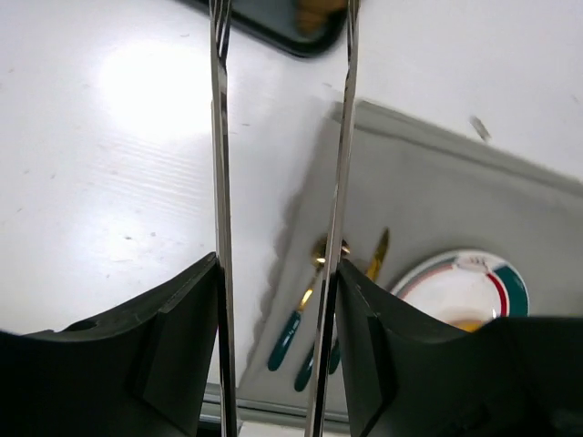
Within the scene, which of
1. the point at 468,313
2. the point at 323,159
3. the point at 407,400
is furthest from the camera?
the point at 468,313

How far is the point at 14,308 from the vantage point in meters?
0.376

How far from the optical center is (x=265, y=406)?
1.487 feet

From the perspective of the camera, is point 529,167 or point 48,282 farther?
point 529,167

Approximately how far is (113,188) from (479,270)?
418 millimetres

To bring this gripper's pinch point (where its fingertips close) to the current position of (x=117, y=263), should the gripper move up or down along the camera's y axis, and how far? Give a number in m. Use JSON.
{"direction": "down", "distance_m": 0.028}

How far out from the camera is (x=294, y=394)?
45.0cm

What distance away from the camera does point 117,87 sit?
32.9 centimetres

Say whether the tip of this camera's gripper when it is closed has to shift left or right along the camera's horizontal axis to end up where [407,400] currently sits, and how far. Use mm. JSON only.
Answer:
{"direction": "right", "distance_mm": 26}

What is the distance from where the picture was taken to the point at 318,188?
36.9 centimetres

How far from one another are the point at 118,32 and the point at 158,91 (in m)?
0.058

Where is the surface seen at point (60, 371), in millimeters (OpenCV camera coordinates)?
(-32, 21, 49)

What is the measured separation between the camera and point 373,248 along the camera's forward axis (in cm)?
40.8

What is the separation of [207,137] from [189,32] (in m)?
0.095

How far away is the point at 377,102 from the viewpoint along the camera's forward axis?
1.203 feet

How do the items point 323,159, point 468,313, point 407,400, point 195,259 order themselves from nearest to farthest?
1. point 407,400
2. point 323,159
3. point 195,259
4. point 468,313

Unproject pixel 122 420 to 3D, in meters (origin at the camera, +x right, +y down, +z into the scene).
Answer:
(-0.032, 0.037, 0.067)

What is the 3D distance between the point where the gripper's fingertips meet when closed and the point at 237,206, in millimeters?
236

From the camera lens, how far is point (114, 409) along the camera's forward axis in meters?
0.063

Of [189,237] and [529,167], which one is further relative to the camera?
[529,167]

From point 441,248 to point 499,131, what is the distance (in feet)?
0.475

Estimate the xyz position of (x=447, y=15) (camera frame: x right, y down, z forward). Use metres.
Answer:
(0.155, -0.205, 0.352)

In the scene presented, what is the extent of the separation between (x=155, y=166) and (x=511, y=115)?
385 mm

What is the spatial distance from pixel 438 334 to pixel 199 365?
7.7 centimetres

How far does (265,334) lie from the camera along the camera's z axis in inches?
16.45

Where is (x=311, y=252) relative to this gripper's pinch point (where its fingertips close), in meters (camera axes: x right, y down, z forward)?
(0.028, 0.017, 0.244)

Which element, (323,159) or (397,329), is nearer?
(397,329)
